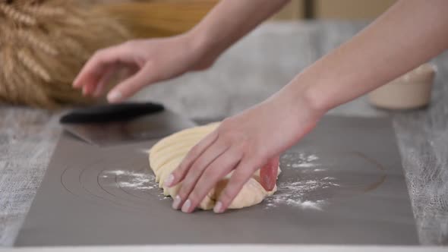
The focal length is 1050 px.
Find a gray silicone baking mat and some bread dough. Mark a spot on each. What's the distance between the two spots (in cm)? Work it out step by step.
Gray silicone baking mat: at (301, 208), depth ≈ 104.0 cm
Bread dough: at (177, 153), depth ≈ 112.8 cm
Offset across the image ≈ 13.7 cm
Depth offset = 112.8 - 104.0 = 8.8 cm
Straight-line distance = sqrt(offset across the image^2 + depth offset^2) = sqrt(13.7^2 + 8.8^2) = 16.3 cm
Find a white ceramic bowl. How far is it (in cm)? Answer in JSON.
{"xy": [405, 89], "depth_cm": 135.2}
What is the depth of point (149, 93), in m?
1.494
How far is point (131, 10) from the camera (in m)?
1.574
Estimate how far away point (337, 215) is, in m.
1.022
